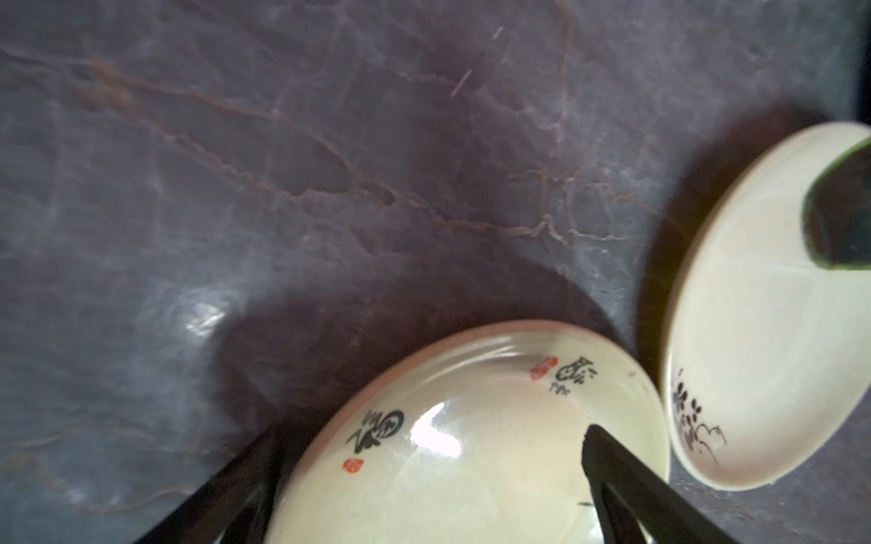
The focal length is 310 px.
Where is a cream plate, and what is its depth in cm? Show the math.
Position in the image: (766, 342)
Edges: (765, 154), (765, 483)
Span in pixels = 483 - 154 = 329 px
True span ≈ 14.2 cm
Depth = focal length * true span / span in pixels = 310 * 14.2 / 329 = 13.4 cm
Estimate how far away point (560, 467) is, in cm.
11.9
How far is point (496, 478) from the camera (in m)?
0.11
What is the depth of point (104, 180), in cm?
7.4
